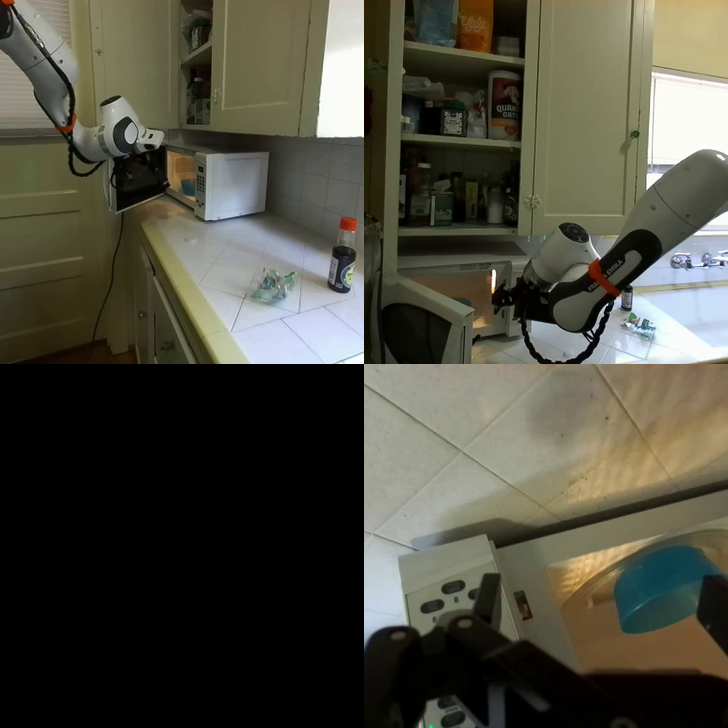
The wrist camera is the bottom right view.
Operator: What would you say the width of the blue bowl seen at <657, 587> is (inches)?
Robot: 4.0 inches
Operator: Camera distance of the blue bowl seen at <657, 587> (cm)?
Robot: 33.9 centimetres
